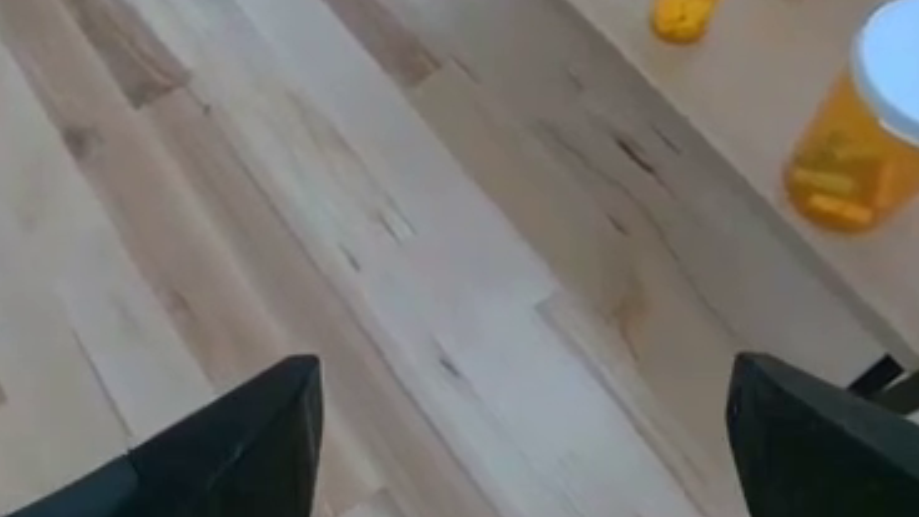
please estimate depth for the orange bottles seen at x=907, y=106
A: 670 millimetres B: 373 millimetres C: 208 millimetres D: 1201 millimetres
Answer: C
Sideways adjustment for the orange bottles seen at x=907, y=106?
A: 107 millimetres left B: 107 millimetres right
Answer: B
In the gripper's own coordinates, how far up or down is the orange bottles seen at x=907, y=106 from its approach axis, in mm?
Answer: 17 millimetres up
